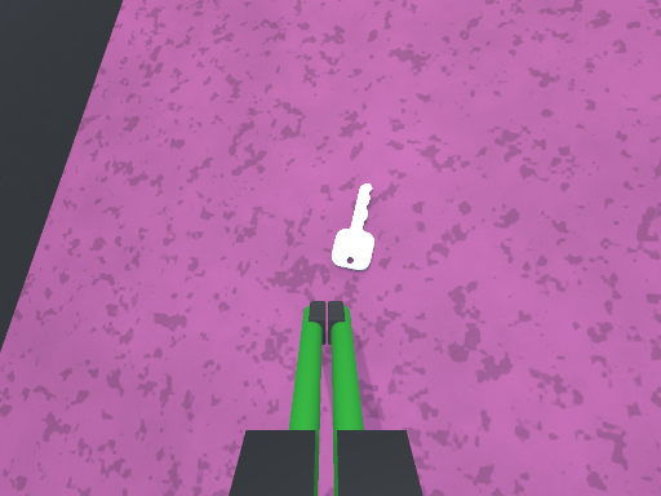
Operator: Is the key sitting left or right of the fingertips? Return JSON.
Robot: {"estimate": "right"}
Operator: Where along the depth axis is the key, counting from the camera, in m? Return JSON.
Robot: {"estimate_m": 0.207}
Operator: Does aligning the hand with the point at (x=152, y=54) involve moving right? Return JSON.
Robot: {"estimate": false}
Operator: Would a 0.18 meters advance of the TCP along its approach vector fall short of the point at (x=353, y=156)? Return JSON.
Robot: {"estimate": false}
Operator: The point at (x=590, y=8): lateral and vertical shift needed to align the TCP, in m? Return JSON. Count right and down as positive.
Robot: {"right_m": 0.168, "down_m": -0.158}
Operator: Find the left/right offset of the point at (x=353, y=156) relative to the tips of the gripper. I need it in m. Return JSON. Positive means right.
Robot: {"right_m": 0.017}
